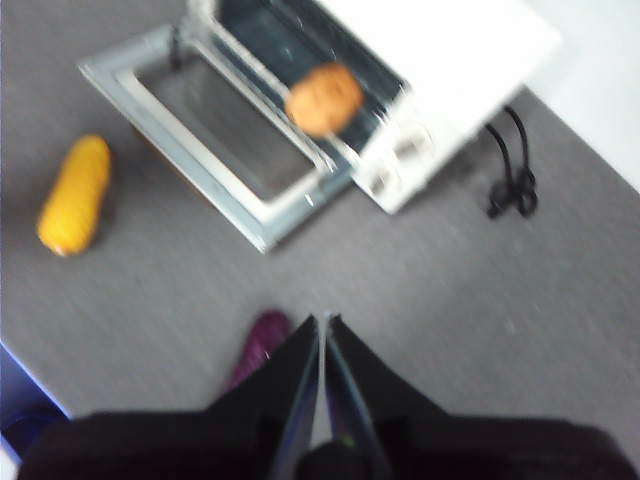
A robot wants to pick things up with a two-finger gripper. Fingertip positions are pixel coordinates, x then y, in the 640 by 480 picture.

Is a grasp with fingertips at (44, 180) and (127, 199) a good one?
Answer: Yes

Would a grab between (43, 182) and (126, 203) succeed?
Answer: Yes

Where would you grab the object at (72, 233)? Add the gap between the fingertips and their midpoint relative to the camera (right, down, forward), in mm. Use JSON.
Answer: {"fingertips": [[50, 196], [114, 210]], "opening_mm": 62, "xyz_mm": [-254, -37, 468]}

